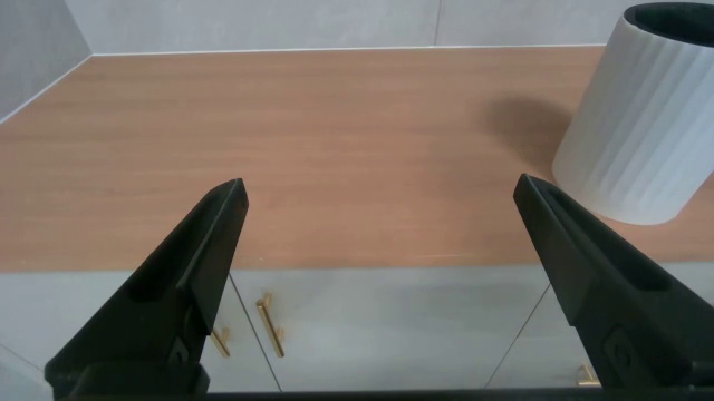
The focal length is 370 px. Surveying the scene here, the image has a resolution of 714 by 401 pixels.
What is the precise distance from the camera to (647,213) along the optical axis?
0.39 m

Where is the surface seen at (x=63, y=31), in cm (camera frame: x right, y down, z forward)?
(-60.2, -35.1, 73.6)

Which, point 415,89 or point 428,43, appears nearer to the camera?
point 415,89

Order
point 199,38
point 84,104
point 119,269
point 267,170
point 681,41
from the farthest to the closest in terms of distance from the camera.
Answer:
point 199,38 → point 84,104 → point 267,170 → point 119,269 → point 681,41

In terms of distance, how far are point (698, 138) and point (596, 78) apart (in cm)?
10.6

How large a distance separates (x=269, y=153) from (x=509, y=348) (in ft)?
1.61

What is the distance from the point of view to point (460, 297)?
1.460 ft

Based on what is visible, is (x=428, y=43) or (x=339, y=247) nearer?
(x=339, y=247)

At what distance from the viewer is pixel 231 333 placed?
1.669 feet

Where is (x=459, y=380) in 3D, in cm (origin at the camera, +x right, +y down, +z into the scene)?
(20.7, 35.6, 71.4)

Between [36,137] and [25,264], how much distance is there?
0.924 feet

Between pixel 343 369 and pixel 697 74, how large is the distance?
24.14 inches

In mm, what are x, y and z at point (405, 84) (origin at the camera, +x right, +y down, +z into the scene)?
(91, -218, 662)

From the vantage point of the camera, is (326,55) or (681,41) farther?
(326,55)

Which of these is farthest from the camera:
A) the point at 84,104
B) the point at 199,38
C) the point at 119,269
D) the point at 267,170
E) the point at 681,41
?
the point at 199,38

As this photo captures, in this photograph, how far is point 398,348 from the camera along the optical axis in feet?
1.86

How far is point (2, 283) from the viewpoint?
1.293 feet

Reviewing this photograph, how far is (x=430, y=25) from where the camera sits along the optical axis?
77.1cm

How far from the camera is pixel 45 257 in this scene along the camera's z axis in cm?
38.9

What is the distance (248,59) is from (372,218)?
51.9cm

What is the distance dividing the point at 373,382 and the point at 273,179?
0.47 metres

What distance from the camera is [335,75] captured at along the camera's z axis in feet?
2.27

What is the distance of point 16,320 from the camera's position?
46.9 cm
